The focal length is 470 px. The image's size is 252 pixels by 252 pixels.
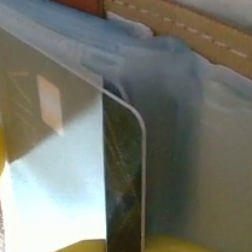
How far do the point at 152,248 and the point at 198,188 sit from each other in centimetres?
1.3

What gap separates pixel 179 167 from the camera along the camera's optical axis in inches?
3.39

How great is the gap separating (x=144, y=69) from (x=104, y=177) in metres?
0.028

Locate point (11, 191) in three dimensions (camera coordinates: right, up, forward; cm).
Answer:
(-3.4, -1.9, 14.1)

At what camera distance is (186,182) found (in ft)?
0.283

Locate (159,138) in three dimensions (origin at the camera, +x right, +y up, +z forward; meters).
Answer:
(0.006, -0.002, 0.084)

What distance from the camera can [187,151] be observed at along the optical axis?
84mm

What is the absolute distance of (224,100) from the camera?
0.075 metres

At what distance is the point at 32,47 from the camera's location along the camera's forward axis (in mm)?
98

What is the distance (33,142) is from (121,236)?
3.5 cm

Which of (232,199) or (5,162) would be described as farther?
(5,162)

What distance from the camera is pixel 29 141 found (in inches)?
4.58

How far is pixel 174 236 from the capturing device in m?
0.092

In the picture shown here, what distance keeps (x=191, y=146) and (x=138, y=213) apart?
0.051 feet

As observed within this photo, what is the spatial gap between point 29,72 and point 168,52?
3.8 cm

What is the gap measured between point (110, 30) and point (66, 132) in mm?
25

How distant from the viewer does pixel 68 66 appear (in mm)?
89

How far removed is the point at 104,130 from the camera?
8.7 cm

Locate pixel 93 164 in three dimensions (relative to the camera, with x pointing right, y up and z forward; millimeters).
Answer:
(-7, -8, 97)
